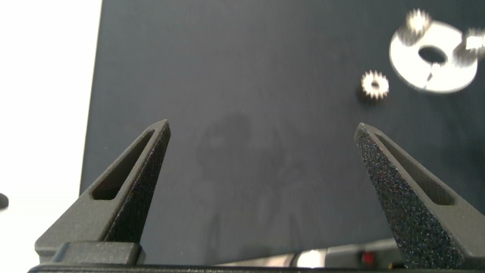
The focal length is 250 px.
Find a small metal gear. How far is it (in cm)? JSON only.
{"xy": [374, 80], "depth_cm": 38.9}
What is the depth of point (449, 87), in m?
0.398
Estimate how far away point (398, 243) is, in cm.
9.0
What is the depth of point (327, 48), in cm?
44.6
